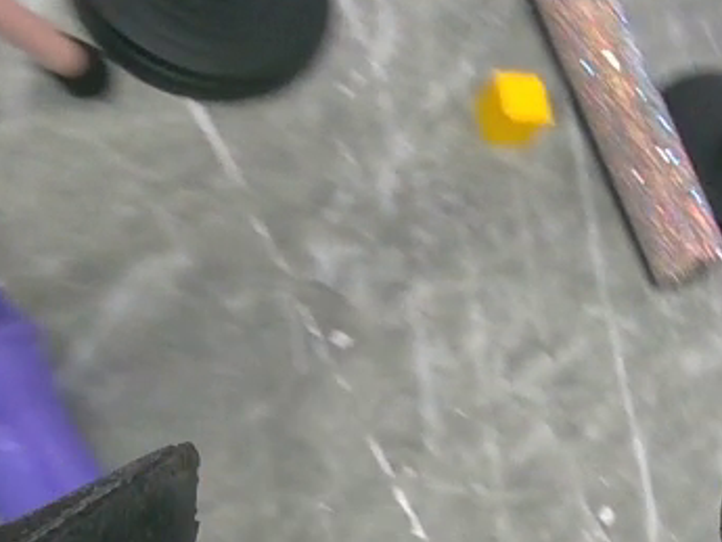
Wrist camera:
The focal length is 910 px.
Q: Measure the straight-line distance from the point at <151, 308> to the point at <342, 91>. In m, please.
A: 0.140 metres
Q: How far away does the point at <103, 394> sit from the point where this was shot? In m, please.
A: 0.339 metres
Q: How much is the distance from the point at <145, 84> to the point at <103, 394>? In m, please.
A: 0.133 metres
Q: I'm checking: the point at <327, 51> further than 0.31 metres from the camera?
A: yes
